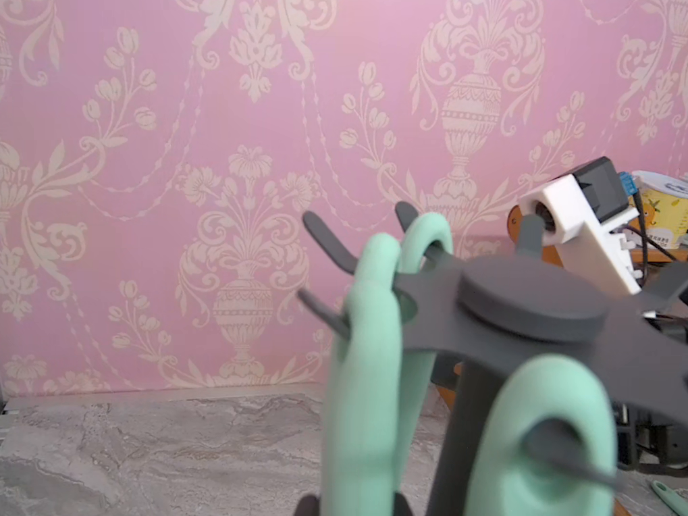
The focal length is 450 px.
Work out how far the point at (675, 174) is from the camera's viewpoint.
689 millimeters.
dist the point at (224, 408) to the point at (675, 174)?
744 millimeters.
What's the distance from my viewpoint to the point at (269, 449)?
564 millimeters.
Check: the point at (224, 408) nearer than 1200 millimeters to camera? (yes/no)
Yes.
